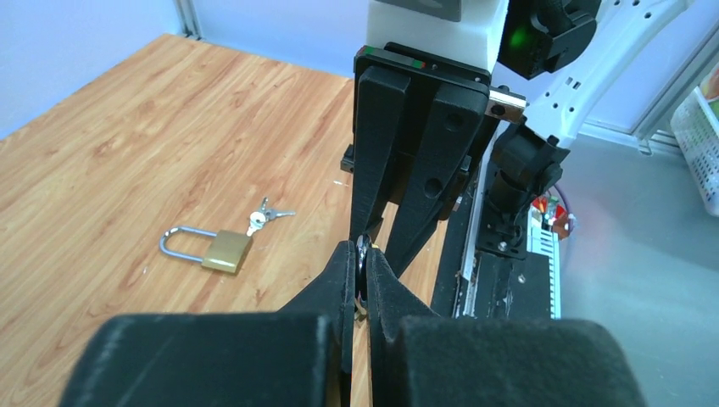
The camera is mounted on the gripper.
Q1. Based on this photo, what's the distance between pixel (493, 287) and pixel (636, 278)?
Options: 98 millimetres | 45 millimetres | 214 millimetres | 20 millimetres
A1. 214 millimetres

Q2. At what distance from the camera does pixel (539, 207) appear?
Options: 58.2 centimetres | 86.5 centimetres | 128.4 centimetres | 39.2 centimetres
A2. 58.2 centimetres

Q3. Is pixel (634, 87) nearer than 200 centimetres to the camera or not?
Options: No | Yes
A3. Yes

